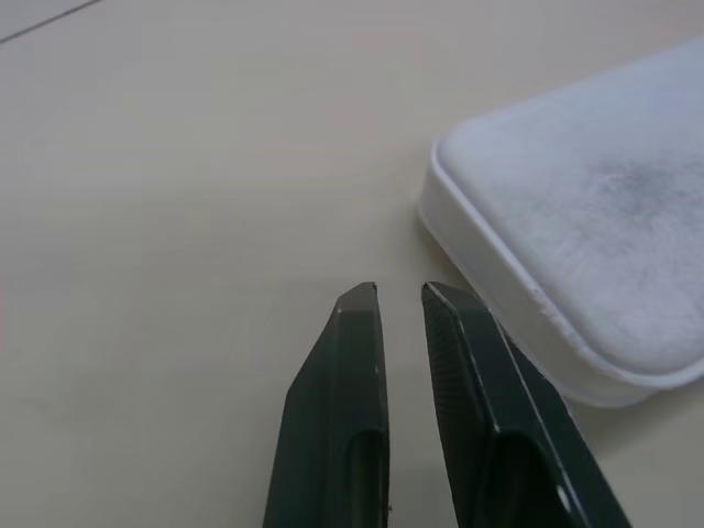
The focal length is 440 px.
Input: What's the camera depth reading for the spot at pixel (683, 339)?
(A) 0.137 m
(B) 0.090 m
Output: B
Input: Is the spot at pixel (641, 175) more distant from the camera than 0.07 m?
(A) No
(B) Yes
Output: B
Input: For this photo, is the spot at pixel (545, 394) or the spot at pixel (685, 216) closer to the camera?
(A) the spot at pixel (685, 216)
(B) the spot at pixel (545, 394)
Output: B
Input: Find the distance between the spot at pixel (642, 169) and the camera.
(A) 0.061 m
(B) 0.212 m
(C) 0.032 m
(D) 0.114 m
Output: D
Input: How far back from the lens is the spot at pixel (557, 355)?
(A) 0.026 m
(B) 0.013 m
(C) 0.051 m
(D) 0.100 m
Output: D
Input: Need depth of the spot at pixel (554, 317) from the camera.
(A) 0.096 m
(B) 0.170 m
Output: A
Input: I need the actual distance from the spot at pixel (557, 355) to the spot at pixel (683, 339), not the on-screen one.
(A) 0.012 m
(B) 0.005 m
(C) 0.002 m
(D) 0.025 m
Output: D
